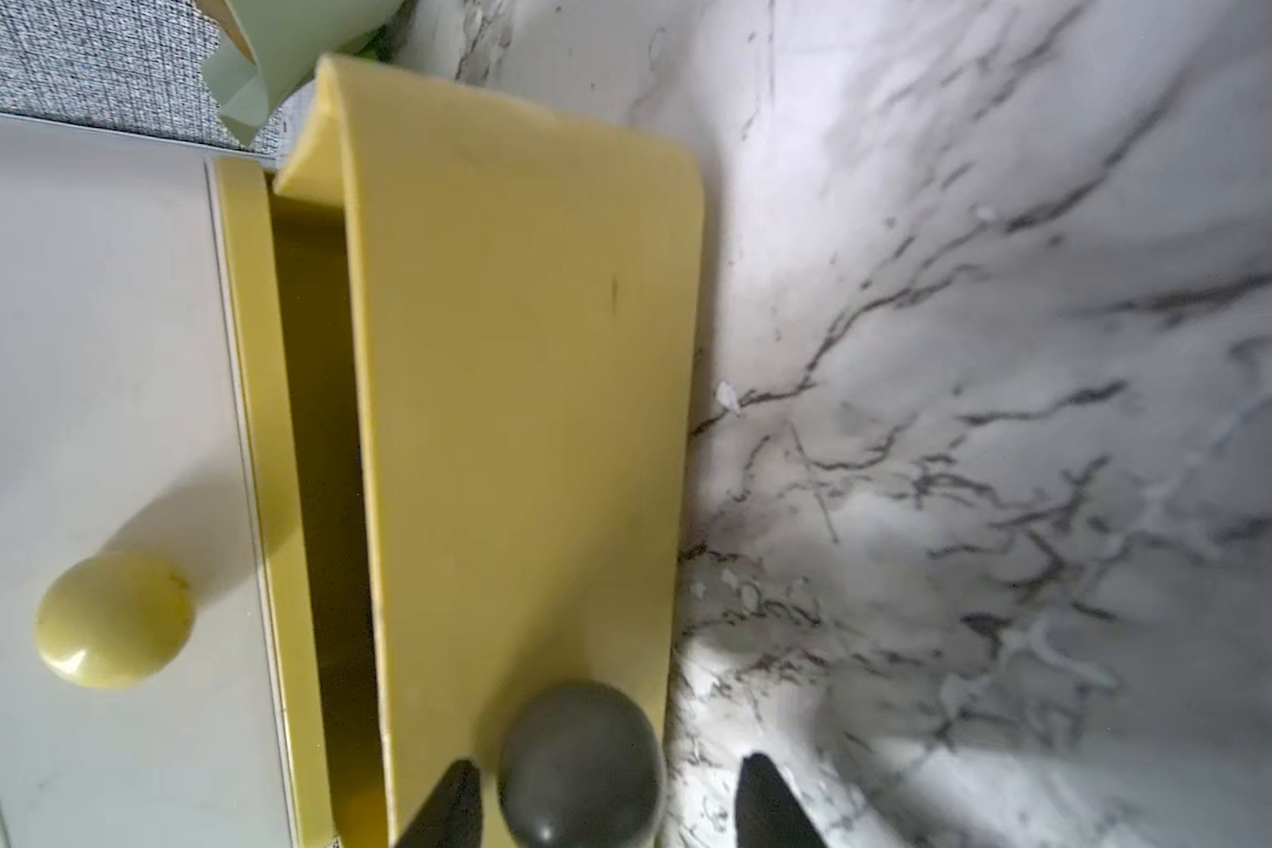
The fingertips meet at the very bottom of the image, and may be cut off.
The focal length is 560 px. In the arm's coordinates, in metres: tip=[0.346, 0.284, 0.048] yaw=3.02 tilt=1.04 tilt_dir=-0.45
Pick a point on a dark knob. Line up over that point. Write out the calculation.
Dark knob: pixel (581, 780)
Going straight down, the gripper lands at: (598, 800)
Offset right in the picture ≈ 0.007 m, ignoring height (the point only appears left of the landing spot because of the viewpoint)
Offset up in the picture ≈ 0.011 m
Picture right, in the arm's axes = (cos(yaw), sin(yaw)) = (cos(3.02), sin(3.02)) = (-0.993, 0.121)
Picture up, in the arm's axes = (-sin(yaw), cos(yaw)) = (-0.121, -0.993)
Move = offset right × picture right + offset up × picture up = 0.007 × (-0.993, 0.121) + 0.011 × (-0.121, -0.993) = (-0.008, -0.010) m
New position = tip + move = (0.346, 0.284) + (-0.008, -0.010) = (0.338, 0.274) m
Distance to move = √((-0.008)² + (-0.010)²) = 0.013 m
Lined up before moving (within 0.02 m)? 0.013 < 0.02, so yes
